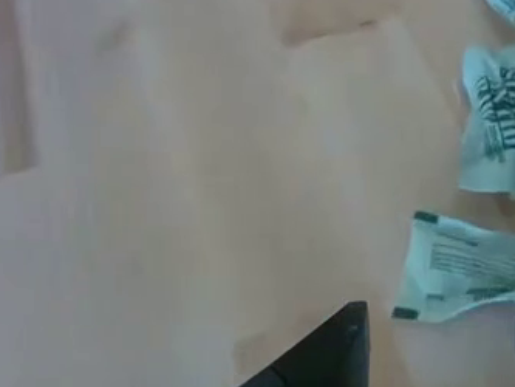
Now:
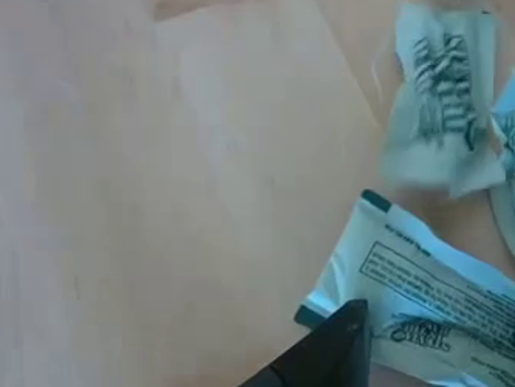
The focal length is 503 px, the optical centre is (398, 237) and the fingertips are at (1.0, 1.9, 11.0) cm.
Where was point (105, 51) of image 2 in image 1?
[249, 71]
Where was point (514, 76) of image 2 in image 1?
out of view
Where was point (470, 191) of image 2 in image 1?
out of view
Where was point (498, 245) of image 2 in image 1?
out of view
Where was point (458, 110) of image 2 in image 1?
out of view
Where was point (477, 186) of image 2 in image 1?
out of view
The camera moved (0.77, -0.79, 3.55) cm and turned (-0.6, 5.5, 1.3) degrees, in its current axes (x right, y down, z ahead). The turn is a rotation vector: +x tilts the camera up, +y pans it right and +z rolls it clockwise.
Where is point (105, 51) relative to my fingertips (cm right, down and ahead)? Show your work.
Same point in image 1: (249, 71)
Lens distortion: small
Corrected for the turn = (249, 71) rotated by (0.6, -5.5, -1.3) degrees = (190, 63)
Shift in x = 190 - 105 = 85 px
Pixels from centre = 190 - 398 = -208 px
Depth = (focal length * move right - pixels from centre * move ahead) / shift = (503 * 0.77 - (-208) * 3.55) / 85 = (387.31 - (-738.4)) / 85 = 1125.71 / 85 = 13.2 cm
Right of the camera = (x - centre x) * depth / focal length = (105 - 398) * 13.2 / 503 = -7.7 cm
Down from the camera = (y - centre y) * depth / focal length = (51 - 237) * 13.2 / 503 = -4.9 cm
From the fingertips = (right, down, depth) - fingertips = (-7.7, -4.9, 13.2) - (1.0, 1.9, 11.0) = (-8.7, -6.8, 2.2) cm
Would the fingertips close on that exact spot? no
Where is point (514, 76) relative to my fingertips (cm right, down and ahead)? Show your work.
Same point in image 1: out of view, so can't triangulate
Estimated depth ≈ 12.6 cm
Right of the camera = (x - centre x) * depth / focal length = (514 - 398) * 12.6 / 503 = 2.9 cm
Down from the camera = (y - centre y) * depth / focal length = (76 - 237) * 12.6 / 503 = -4.0 cm
From the fingertips = (right, down, depth) - fingertips = (2.9, -4.0, 12.6) - (1.0, 1.9, 11.0) = (1.9, -5.9, 1.6) cm
Would the fingertips close on that exact spot? no
